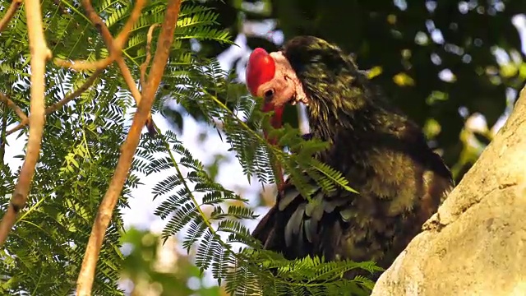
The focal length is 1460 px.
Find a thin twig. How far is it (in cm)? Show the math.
Position in the image: (62, 101)
Endpoints: (6, 135), (103, 70)
Apparent span = sqrt((103 - 6)^2 + (135 - 70)^2) = 117 px
Physical span: about 19.0 cm
Depth = focal length * physical span / apparent span = 1460 * 19.0 / 117 = 237.1 cm
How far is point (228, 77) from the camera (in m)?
2.83
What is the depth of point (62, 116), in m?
2.92
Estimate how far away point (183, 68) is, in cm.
279.2
